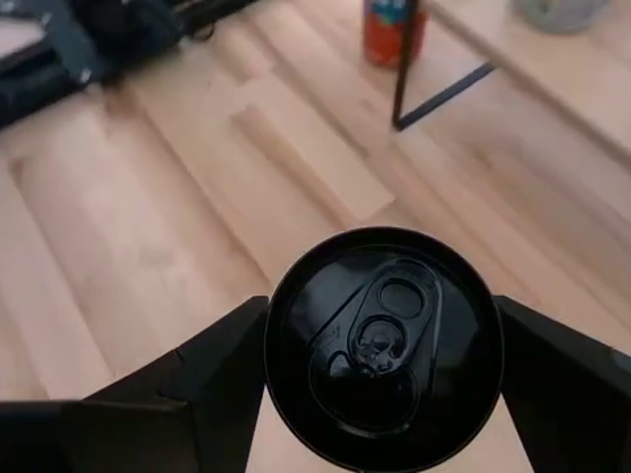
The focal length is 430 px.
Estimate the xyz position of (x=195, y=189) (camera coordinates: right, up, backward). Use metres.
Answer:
(-0.110, 0.043, -0.402)

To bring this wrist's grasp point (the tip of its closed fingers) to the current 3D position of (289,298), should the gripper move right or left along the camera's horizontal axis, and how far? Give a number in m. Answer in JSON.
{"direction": "left", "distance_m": 0.024}

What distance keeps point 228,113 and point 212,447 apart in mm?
409

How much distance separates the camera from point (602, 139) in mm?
227

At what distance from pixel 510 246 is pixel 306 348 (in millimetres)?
307

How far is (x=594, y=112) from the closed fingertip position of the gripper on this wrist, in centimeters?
20.6

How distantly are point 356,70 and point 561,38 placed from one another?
23.1cm

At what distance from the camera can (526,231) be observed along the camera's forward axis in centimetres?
35.6

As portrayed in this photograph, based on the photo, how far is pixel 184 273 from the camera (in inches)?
14.41

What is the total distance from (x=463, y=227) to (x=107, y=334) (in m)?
0.307

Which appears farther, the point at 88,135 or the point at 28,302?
the point at 88,135

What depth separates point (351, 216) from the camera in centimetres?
37.6

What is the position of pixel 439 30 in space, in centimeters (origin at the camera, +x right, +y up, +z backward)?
(14.0, 23.1, -46.8)

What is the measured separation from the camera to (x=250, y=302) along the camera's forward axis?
10.1 cm

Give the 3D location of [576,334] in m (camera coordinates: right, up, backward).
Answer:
(0.050, -0.019, -0.078)

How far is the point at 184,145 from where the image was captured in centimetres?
42.5

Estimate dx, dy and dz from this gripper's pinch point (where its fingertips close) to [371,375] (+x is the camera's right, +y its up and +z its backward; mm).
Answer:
(-6, -11, 17)

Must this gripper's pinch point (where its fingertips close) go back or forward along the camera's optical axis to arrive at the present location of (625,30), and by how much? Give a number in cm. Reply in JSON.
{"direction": "forward", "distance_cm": 14.6}

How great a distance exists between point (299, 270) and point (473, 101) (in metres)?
0.388

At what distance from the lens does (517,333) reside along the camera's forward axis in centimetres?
8.6

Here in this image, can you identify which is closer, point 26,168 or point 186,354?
point 186,354

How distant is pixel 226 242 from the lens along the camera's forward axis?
376 millimetres

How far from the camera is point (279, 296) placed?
100 millimetres

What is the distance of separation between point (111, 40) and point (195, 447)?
0.492 metres

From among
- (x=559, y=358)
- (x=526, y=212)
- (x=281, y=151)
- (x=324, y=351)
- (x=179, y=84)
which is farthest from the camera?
(x=179, y=84)

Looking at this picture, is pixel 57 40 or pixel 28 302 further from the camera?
pixel 57 40

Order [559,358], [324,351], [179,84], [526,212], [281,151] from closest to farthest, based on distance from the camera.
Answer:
[559,358], [324,351], [526,212], [281,151], [179,84]
